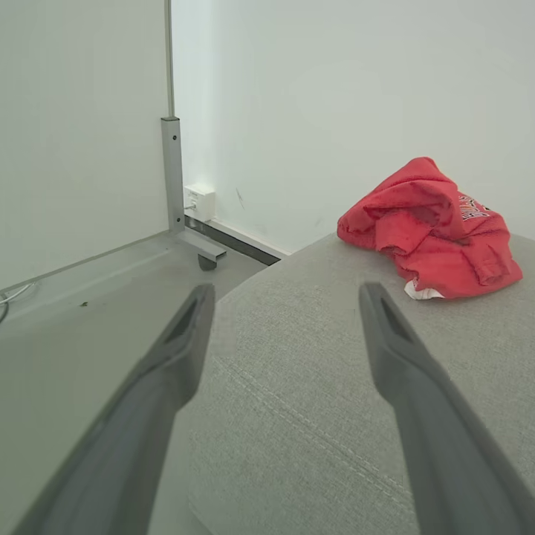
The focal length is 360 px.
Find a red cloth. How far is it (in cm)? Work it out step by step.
Position in the image: (417, 221)
Edges: (374, 189), (497, 289)
Size in pixels = √((497 − 374)² + (289 − 189)²) = 159 px
Actual size ≈ 16.3 cm
Depth = focal length × actual size / size in pixels = 360 × 16.3 / 159 = 36.9 cm
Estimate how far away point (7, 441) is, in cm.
53.8
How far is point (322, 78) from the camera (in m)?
0.776
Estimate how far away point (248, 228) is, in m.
1.057
